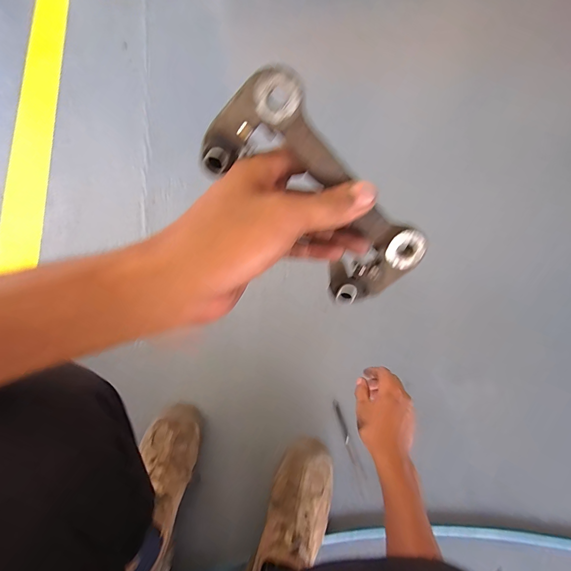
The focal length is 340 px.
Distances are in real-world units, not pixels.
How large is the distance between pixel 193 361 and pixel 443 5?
51.46 inches

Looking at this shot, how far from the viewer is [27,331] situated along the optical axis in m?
0.17

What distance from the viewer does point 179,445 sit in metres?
0.62

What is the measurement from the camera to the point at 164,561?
1.888 ft

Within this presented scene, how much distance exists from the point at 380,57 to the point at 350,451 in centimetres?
123.9

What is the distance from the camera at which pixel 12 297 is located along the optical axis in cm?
17.2

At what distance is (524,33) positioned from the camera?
40.30 inches

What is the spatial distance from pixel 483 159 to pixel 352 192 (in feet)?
3.92

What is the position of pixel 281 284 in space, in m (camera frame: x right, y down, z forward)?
(-0.010, -0.002, 0.778)

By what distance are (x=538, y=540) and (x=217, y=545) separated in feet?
1.89

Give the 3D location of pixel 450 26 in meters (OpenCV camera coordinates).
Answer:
(0.529, -0.830, 1.099)

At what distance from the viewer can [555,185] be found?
1018mm

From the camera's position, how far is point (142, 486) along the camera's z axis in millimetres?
346

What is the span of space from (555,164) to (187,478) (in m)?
1.28

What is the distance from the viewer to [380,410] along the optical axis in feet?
1.63

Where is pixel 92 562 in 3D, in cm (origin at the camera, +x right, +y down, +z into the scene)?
(-17.0, 24.4, 30.3)

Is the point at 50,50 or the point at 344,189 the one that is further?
the point at 50,50

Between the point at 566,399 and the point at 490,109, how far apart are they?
0.91 meters

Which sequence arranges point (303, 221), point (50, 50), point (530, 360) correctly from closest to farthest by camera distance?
point (303, 221)
point (530, 360)
point (50, 50)

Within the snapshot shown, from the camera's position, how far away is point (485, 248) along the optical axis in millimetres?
1133

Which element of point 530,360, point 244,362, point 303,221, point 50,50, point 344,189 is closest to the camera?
point 303,221

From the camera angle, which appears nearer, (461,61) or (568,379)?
(568,379)

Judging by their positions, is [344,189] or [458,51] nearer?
[344,189]
